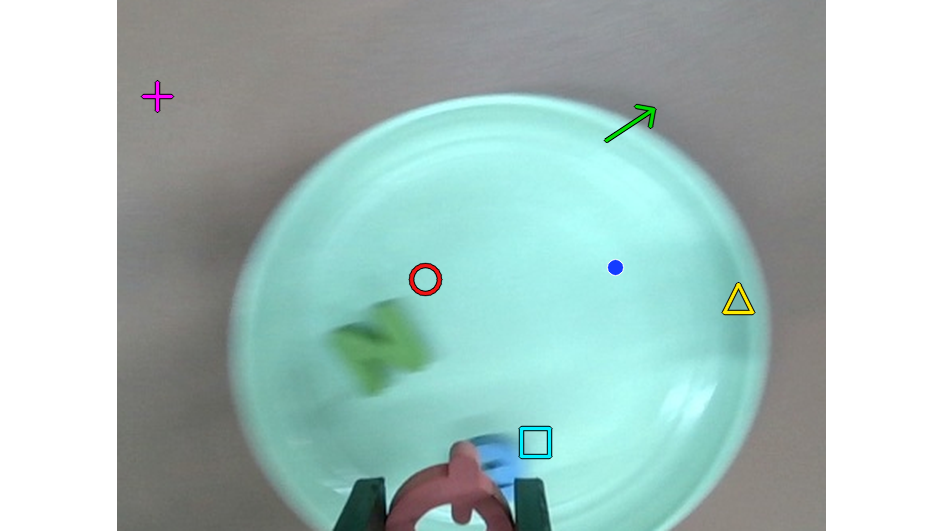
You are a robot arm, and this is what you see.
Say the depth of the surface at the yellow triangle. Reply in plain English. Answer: It's about 23.4 centimetres away.
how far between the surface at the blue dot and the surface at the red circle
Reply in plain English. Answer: I get 7.6 centimetres.
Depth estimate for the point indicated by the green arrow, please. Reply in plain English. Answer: Roughly 23.8 centimetres.
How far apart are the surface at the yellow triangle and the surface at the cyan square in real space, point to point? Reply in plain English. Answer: The distance is about 10.3 centimetres.
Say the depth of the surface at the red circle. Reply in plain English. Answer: It's roughly 24.7 centimetres from the lens.
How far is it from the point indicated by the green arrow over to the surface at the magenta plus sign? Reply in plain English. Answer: Estimated: 18.7 centimetres.
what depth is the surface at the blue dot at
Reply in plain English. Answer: It's roughly 24.7 centimetres from the lens.
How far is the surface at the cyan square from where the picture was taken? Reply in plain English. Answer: Roughly 26.4 centimetres from the viewpoint.
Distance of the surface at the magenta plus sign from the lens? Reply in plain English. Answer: The surface at the magenta plus sign sits about 23.4 centimetres away.
